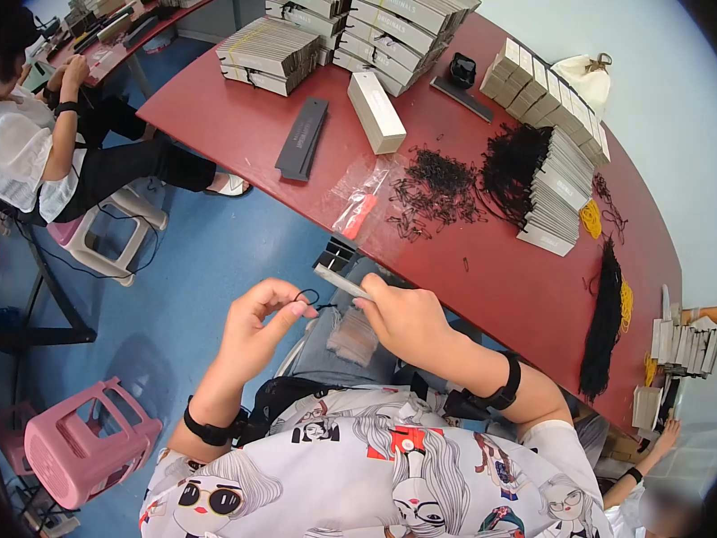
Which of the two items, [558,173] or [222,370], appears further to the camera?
[558,173]

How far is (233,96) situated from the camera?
13.02 inches

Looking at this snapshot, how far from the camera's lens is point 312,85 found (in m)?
0.36

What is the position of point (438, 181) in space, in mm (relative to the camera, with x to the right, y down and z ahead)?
(111, -122, 360)

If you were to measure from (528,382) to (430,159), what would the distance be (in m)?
0.33

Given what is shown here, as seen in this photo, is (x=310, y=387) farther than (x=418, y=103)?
Yes

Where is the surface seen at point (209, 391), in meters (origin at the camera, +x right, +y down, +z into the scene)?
(-0.157, 0.131, 0.241)

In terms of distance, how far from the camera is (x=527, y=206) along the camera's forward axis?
1.240ft

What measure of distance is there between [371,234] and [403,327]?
11.8cm

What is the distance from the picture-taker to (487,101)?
1.417ft

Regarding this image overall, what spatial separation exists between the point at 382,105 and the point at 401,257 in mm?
202

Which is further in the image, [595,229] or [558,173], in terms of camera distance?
[595,229]

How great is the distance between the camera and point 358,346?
1.583ft

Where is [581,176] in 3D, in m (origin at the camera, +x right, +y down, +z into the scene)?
(0.433, -0.176, 0.379)

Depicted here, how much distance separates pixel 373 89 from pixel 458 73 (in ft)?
0.80

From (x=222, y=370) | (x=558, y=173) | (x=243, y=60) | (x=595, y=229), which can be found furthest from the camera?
(x=595, y=229)

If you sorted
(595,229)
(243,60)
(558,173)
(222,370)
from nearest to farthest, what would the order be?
(222,370)
(243,60)
(558,173)
(595,229)

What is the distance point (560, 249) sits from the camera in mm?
383

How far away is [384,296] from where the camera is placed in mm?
278

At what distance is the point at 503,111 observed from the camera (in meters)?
0.44

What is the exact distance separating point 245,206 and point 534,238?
3.478ft

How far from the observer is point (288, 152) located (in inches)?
11.84

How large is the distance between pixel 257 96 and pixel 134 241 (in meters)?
0.90
